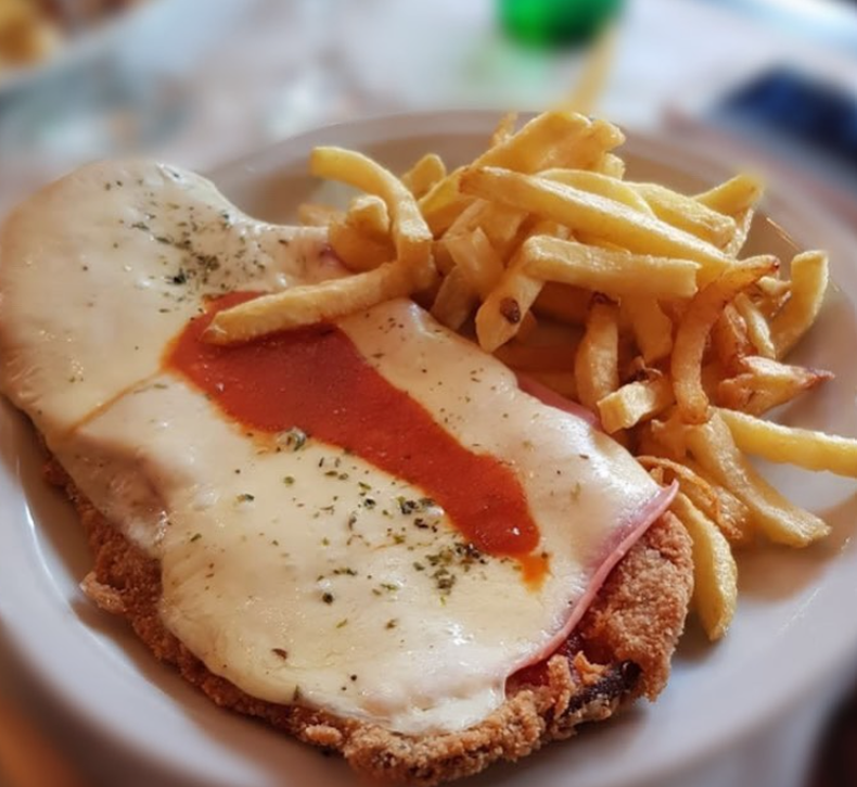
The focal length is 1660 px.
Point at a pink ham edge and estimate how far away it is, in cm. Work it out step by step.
Position in the image: (610, 563)
Edges: (512, 672), (675, 481)
Apparent size = √((675 - 512)² + (672 - 481)²) = 251 px
True size ≈ 6.2 cm
Distance = focal length · true size / apparent size = 1660 · 6.2 / 251 = 41.0 cm
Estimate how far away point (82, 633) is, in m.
0.418
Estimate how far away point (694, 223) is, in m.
0.475
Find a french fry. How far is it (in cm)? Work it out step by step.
Position in the image: (592, 216)
Edges: (464, 173), (729, 262)
Apparent size = √((729 - 464)² + (262 - 173)²) = 280 px
True size ≈ 7.7 cm
Distance = focal length · true size / apparent size = 1660 · 7.7 / 280 = 45.6 cm
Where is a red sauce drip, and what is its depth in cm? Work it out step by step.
Position in the image: (360, 423)
Edges: (188, 326), (546, 560)
Apparent size = √((546 - 188)² + (560 - 326)²) = 428 px
True size ≈ 11.5 cm
Distance = focal length · true size / apparent size = 1660 · 11.5 / 428 = 44.6 cm
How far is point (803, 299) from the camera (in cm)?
47.9
